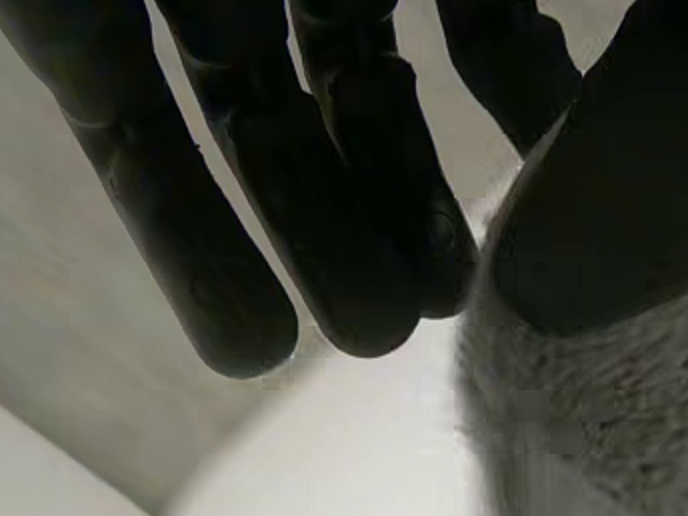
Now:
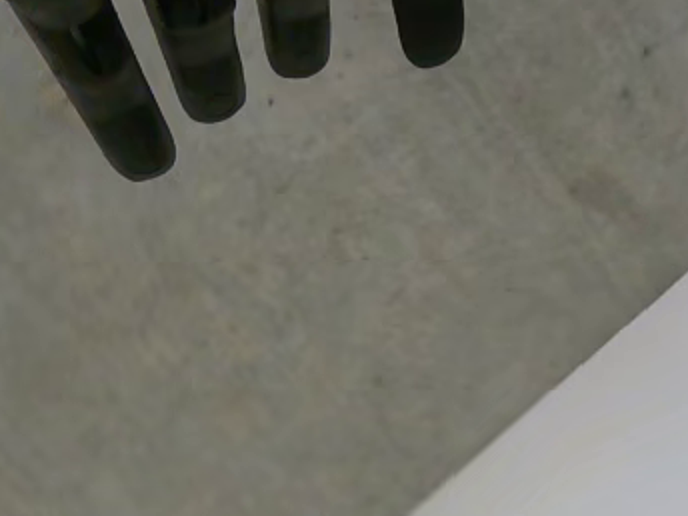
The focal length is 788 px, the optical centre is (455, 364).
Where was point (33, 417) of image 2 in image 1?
[59, 222]
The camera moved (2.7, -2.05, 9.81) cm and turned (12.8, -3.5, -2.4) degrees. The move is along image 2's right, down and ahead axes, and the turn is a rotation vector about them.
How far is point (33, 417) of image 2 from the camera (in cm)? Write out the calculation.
In image 1: (59, 222)
Lens distortion: small
With the camera's turn undone = (59, 222) rotated by (-12.8, 3.5, 2.4) degrees = (126, 386)
Shift in x = 126 - 33 = 93 px
Pixels from centre = 126 - 455 = -329 px
Depth = (focal length · move right - pixels from centre · move ahead) / shift = (788 · 2.7 - (-329) · 9.81) / 93 = (2127.6 - (-3227.49)) / 93 = 5355.09 / 93 = 57.6 cm
